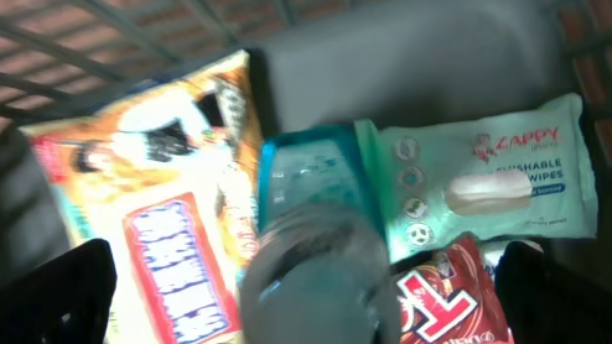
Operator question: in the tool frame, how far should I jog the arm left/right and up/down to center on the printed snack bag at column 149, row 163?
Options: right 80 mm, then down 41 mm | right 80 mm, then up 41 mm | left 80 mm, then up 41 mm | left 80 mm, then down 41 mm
left 80 mm, then down 41 mm
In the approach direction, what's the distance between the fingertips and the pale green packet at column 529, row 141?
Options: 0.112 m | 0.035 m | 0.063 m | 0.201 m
0.112 m
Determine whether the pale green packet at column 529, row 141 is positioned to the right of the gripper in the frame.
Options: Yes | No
Yes
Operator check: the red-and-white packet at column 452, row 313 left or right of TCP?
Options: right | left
right
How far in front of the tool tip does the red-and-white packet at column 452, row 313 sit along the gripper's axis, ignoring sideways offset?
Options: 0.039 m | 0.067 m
0.067 m
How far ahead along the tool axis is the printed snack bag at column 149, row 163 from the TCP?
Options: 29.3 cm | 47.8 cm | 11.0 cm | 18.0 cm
11.0 cm
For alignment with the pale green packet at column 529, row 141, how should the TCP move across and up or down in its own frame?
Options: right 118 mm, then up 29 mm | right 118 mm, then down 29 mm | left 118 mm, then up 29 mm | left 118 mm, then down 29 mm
right 118 mm, then down 29 mm
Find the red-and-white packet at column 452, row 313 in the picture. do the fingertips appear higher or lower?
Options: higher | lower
higher
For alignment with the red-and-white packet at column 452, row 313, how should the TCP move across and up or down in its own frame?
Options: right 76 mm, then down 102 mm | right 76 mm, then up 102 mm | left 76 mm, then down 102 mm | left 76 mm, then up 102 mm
right 76 mm, then down 102 mm
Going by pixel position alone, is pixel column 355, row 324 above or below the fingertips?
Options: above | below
below
